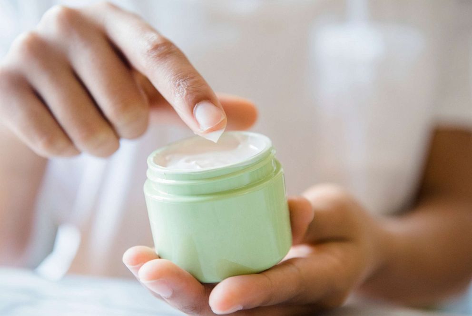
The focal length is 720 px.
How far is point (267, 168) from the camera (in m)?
0.312
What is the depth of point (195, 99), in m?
0.324
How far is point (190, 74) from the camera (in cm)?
33.6
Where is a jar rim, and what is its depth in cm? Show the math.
Position in the image: (208, 170)
Endpoints: (148, 169), (271, 148)
Size in pixels = √((271 - 148)² + (169 - 148)²) = 125 px
Physical size ≈ 5.3 cm
Depth = focal length × physical size / size in pixels = 720 × 5.3 / 125 = 30.5 cm
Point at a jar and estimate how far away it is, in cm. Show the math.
Position in the image: (220, 207)
Endpoints: (148, 164), (288, 249)
Size in pixels = √((288 - 148)² + (249 - 164)²) = 164 px
Physical size ≈ 7.0 cm
Depth = focal length × physical size / size in pixels = 720 × 7.0 / 164 = 30.7 cm
